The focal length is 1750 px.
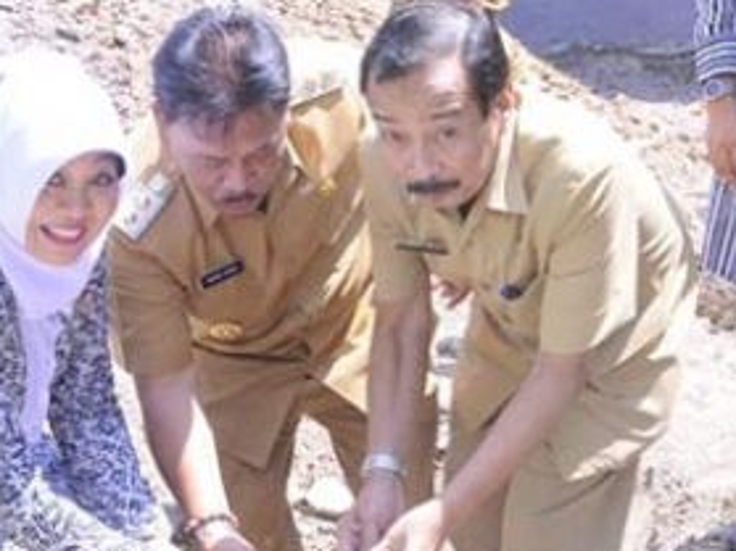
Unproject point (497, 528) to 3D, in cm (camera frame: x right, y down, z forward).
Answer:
(27, 53, 366)

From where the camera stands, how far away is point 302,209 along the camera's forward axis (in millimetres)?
3544

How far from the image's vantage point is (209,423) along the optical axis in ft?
12.6

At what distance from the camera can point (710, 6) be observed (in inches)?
152

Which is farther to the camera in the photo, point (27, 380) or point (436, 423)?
point (436, 423)

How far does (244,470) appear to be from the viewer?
3836 millimetres

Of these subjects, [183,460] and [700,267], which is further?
[700,267]

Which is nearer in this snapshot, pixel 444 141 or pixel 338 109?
pixel 444 141

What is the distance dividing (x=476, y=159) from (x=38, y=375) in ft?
2.76

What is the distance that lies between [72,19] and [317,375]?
4.25 meters

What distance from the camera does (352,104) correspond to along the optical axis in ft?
11.8

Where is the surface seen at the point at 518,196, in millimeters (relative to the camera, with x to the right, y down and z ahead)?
(269, -141, 3137)

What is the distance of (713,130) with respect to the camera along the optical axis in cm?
378

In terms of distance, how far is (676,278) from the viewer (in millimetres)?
3431

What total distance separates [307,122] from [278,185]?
0.15m

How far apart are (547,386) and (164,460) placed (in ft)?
2.46

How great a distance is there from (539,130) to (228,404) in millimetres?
1029

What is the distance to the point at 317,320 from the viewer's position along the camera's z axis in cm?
373

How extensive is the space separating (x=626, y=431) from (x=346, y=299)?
0.73m

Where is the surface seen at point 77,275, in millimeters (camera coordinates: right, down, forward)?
(-484, 1, 2942)

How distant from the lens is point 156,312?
11.1ft
